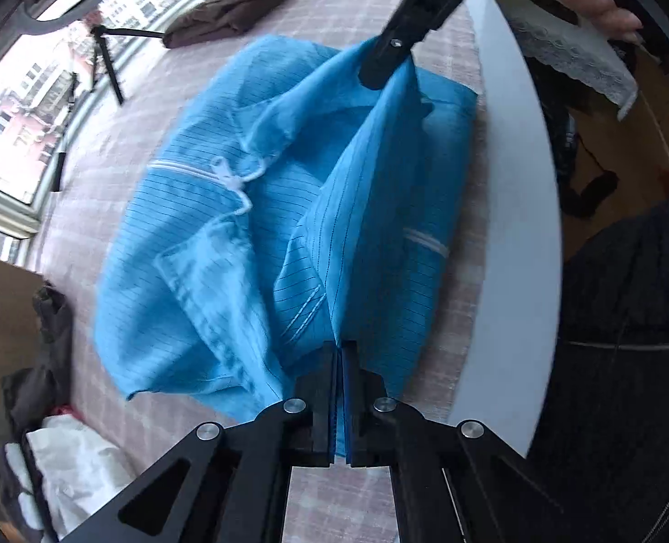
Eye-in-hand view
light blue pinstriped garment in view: yes
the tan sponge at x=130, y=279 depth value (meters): not in this picture
